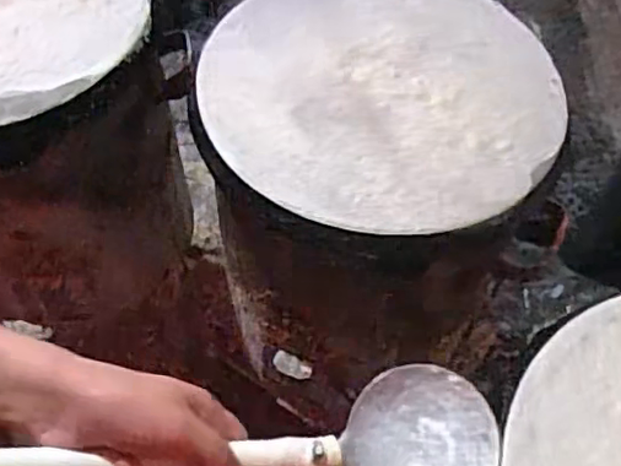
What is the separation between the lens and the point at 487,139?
70.7 cm

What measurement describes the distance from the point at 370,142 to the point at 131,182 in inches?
13.61

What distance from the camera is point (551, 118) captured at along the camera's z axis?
28.60 inches

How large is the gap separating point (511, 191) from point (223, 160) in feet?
0.877

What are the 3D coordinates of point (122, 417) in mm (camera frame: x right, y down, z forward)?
(-97, 95, 377)

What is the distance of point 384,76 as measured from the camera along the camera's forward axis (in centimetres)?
73.4

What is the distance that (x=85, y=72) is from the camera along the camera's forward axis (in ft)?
2.362

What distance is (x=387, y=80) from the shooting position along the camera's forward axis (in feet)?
2.405

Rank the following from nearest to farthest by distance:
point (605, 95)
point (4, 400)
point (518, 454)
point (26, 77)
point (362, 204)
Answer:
point (4, 400) → point (518, 454) → point (362, 204) → point (26, 77) → point (605, 95)

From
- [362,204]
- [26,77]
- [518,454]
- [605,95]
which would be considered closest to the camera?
[518,454]

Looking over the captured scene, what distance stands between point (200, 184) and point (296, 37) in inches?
33.38

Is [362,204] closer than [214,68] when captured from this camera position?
Yes

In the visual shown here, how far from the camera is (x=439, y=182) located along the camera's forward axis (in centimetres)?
67.2

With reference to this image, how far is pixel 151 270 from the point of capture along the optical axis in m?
1.131

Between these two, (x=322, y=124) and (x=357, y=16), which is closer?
(x=322, y=124)

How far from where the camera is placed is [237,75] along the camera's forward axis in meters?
0.724

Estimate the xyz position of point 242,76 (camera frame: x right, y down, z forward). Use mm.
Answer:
(-69, -159, 721)

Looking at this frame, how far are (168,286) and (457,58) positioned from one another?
626mm

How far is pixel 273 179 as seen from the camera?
672 millimetres

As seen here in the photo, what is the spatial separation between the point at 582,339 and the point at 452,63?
308mm

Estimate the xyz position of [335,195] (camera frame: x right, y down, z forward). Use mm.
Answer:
(23, -35, 663)

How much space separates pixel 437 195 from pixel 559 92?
20.1cm

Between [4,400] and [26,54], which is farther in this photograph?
[26,54]
